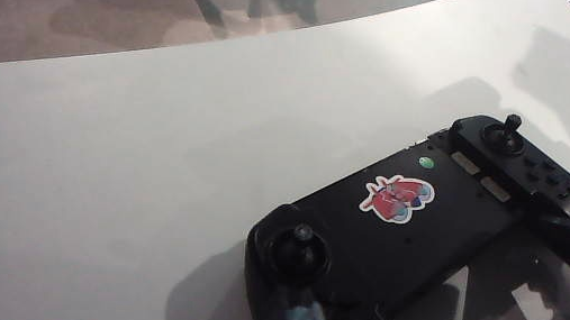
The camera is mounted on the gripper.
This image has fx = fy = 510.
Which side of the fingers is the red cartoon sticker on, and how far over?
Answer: 4.3 cm to the right
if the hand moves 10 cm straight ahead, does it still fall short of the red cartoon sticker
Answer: yes
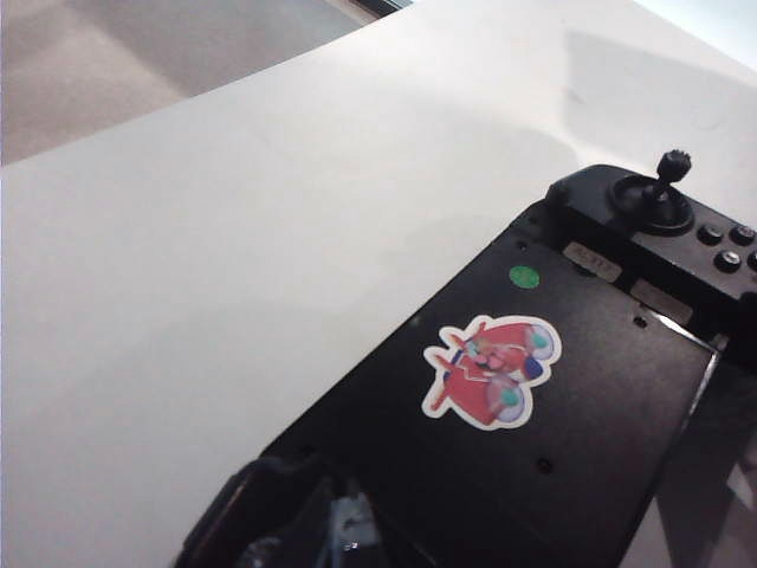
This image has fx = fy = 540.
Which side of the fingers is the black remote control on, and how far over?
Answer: 4.1 cm to the right
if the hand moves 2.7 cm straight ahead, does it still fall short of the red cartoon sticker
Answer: yes
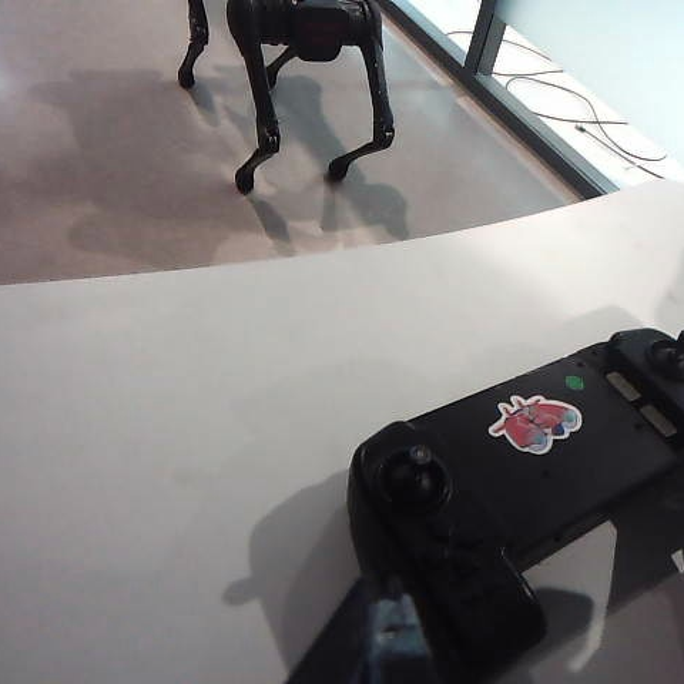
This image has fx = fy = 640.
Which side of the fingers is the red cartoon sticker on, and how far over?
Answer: 5.5 cm to the right
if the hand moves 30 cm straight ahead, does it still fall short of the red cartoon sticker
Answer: no
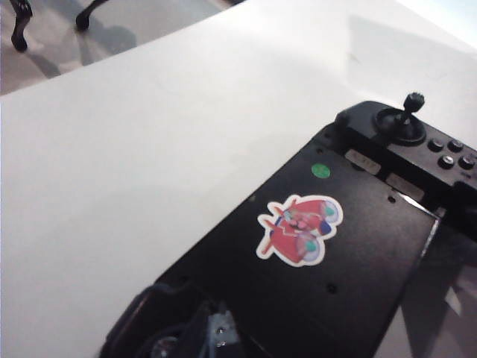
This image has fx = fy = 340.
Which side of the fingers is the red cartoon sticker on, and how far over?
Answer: 3.7 cm to the right
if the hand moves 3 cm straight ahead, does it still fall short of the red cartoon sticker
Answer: yes
